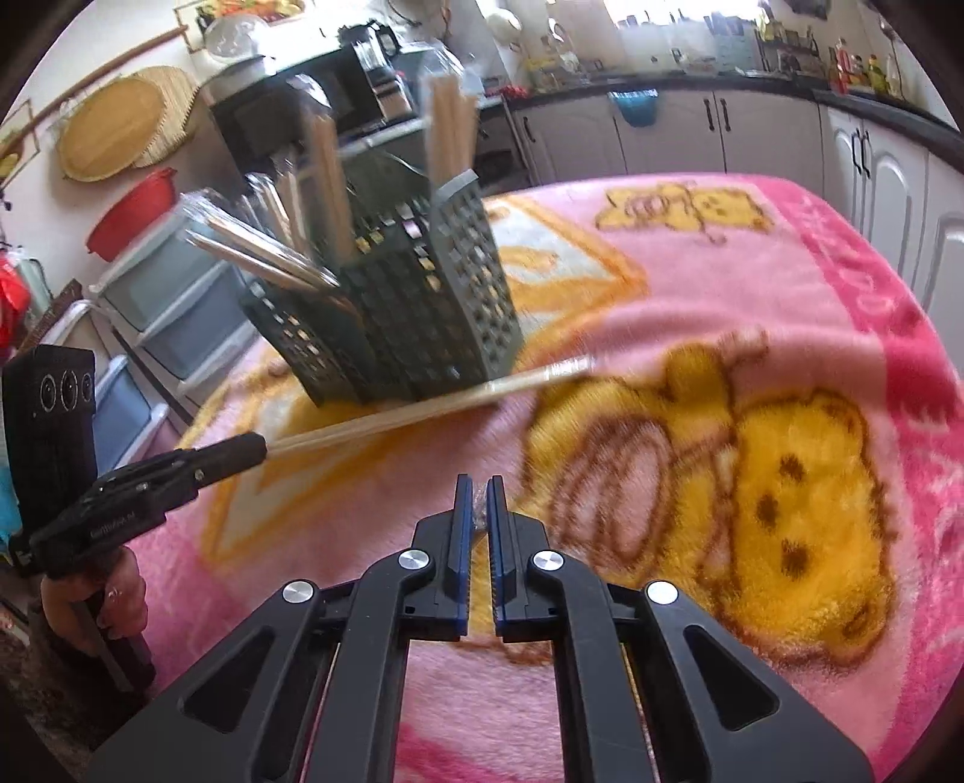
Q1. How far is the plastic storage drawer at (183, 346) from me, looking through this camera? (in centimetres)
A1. The picture puts the plastic storage drawer at (183, 346) at a depth of 63.6cm.

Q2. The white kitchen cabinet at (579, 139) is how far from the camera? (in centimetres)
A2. The white kitchen cabinet at (579, 139) sits 118.0cm from the camera.

